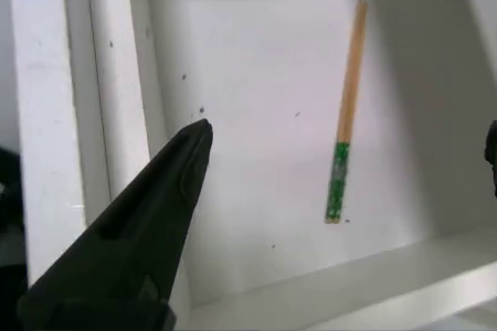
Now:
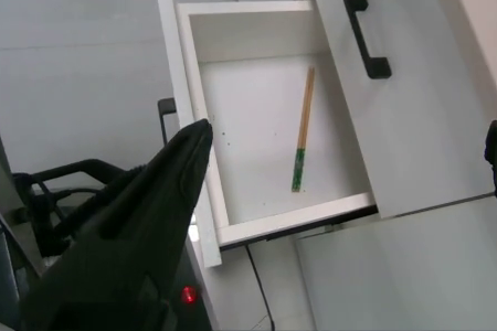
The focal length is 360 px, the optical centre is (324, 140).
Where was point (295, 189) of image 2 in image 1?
[332, 217]
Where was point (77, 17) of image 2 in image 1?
out of view
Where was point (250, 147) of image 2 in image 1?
[250, 136]
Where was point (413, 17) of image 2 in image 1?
out of view
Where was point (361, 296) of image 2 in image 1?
out of view
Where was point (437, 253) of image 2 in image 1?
out of view
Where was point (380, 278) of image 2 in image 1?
out of view
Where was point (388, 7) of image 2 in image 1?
out of view
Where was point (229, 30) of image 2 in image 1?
out of view
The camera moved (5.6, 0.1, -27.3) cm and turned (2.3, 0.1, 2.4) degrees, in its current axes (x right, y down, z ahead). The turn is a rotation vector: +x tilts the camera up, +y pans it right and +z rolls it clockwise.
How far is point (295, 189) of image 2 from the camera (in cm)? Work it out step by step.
Match in image 1: (332, 217)
Lens distortion: small
Without the rotation = (332, 217) rotated by (-2.3, -0.1, -2.4) degrees = (335, 232)
Disparity in y = 232 - 189 = 43 px
Pixels from centre = 232 - 140 = 92 px
Depth = (focal length · move down - pixels from centre · move ahead) / disparity = (360 · 0.1 - 92 · (-27.3)) / 43 = (36 - (-2511.6)) / 43 = 2547.6 / 43 = 59.2 cm
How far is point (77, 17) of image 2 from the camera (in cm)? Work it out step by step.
Match in image 1: out of view, so can't triangulate
Depth by eye ≈ 95.0 cm
